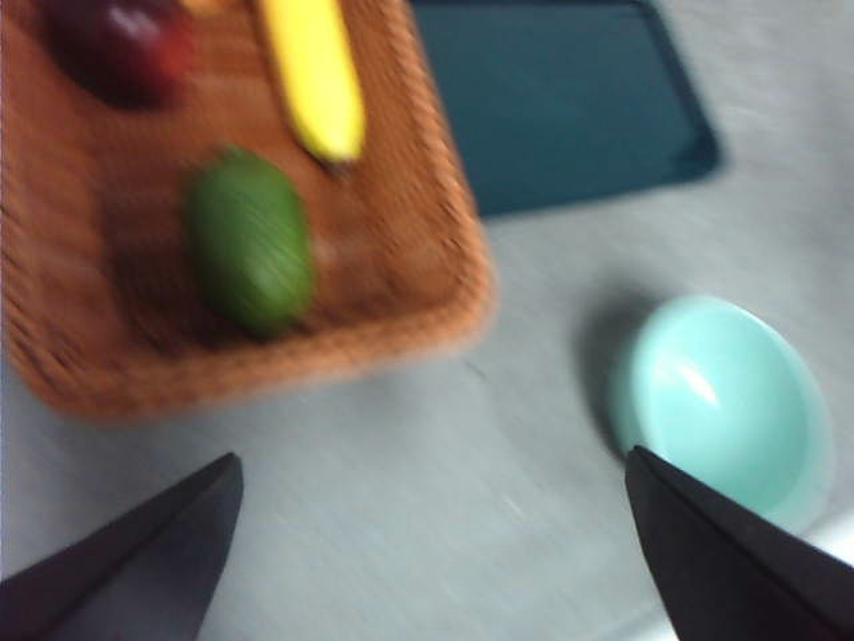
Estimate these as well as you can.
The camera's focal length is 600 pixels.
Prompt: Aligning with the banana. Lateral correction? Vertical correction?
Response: 62 mm left; 80 mm up

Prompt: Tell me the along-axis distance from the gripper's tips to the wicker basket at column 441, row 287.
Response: about 181 mm

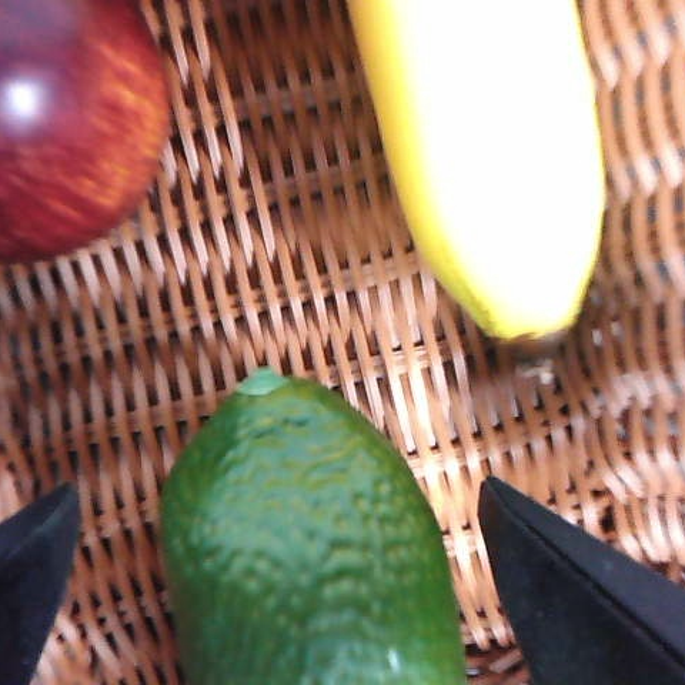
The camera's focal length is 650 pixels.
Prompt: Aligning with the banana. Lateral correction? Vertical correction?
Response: 37 mm right; 61 mm up

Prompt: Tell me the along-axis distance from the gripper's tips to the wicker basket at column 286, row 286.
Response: about 50 mm

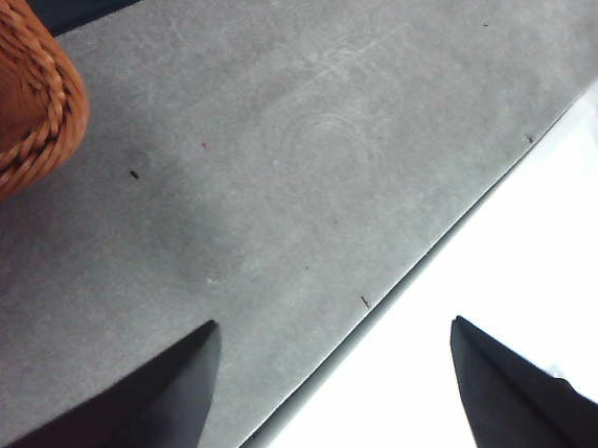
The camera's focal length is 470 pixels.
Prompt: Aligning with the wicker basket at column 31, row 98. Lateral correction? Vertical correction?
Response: 131 mm left; 47 mm up

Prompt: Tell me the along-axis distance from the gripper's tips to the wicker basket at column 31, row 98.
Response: about 103 mm

